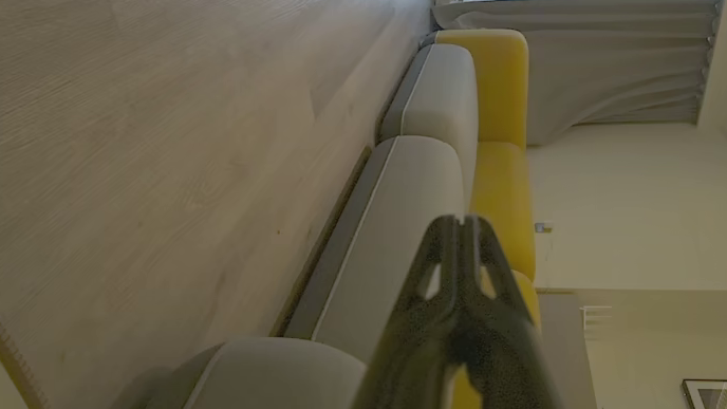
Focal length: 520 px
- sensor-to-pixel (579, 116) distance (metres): 3.57
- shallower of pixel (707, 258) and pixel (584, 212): pixel (707, 258)
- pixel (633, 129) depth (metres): 3.66
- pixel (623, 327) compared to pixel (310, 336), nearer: pixel (310, 336)
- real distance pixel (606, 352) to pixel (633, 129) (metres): 2.05
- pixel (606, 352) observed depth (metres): 2.35
